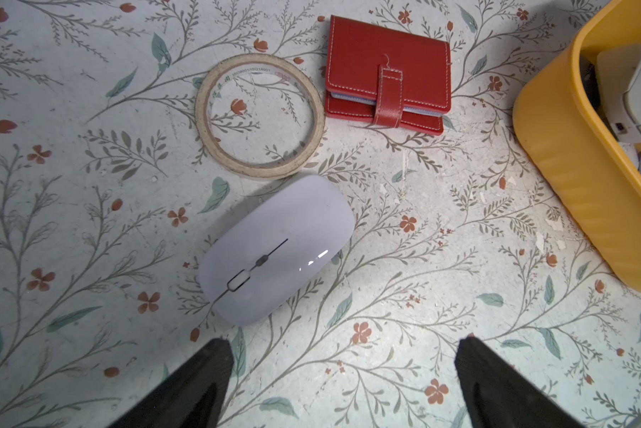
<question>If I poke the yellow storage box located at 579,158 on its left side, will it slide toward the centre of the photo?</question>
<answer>no</answer>
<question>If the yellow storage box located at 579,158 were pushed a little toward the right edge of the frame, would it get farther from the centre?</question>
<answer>yes</answer>
